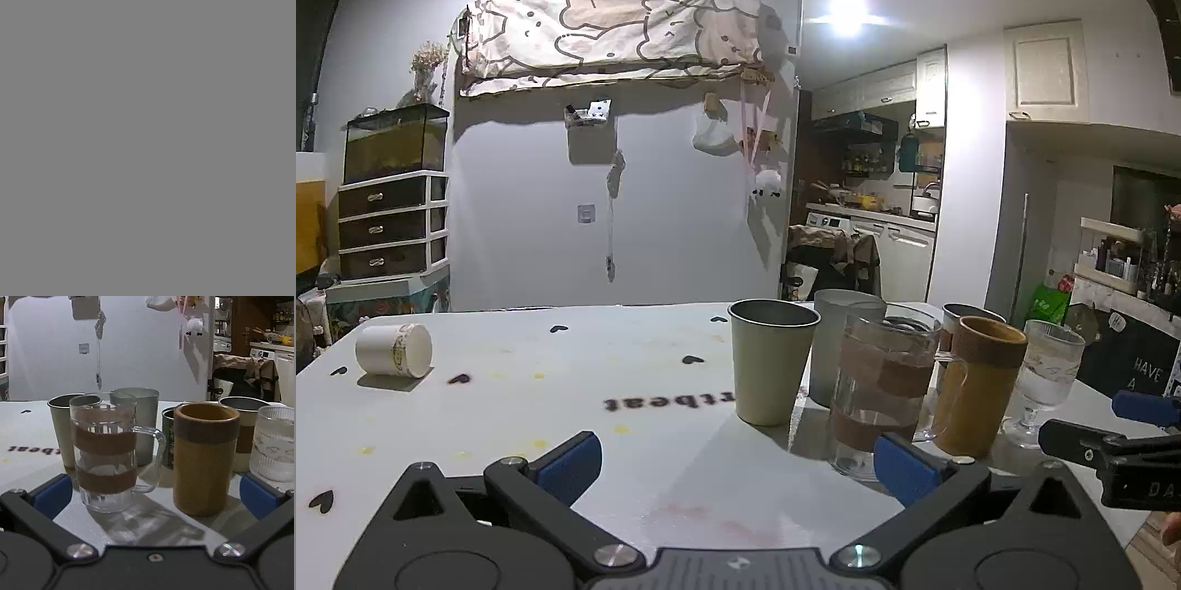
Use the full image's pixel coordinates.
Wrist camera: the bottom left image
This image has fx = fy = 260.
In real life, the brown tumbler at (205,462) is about 13.6 centimeters long.
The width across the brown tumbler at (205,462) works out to 6.5 centimeters.
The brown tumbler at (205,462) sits 26.0 centimeters from the camera.
